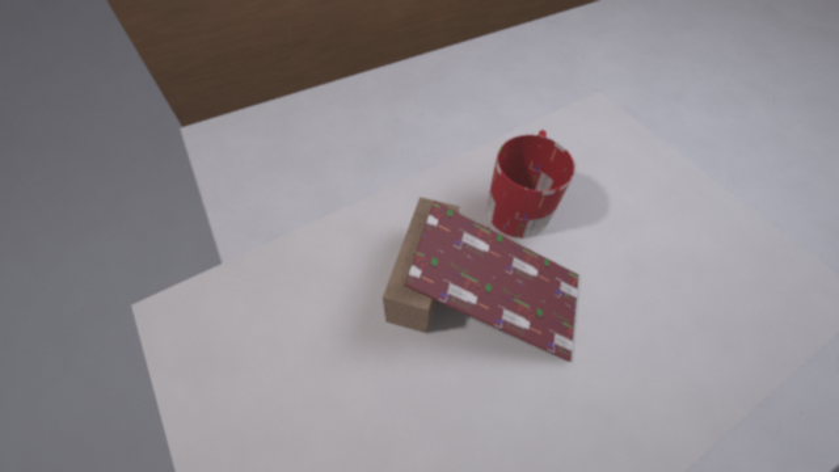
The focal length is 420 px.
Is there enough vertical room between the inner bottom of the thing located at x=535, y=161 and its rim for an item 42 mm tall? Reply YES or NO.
YES
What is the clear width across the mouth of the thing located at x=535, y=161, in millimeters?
78 mm
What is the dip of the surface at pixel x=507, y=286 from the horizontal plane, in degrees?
23 degrees
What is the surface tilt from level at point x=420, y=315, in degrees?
90 degrees
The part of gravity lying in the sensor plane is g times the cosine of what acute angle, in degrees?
57 degrees
